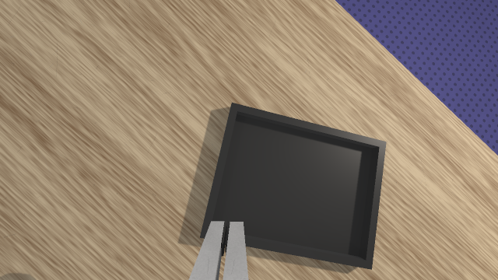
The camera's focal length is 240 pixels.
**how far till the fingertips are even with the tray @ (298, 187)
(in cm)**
10.1

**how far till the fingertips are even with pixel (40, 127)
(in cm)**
9.7

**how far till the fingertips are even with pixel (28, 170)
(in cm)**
7.9

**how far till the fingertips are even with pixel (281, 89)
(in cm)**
14.9

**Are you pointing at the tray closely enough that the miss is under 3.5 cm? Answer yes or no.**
No

